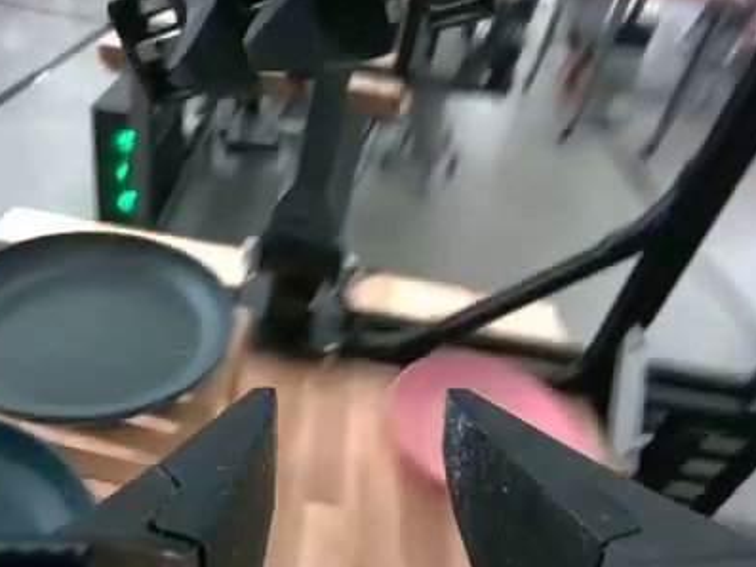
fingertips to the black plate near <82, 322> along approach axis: 0.299 meters
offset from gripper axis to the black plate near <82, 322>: 0.170 meters left, 0.098 meters down
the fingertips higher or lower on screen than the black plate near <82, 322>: lower
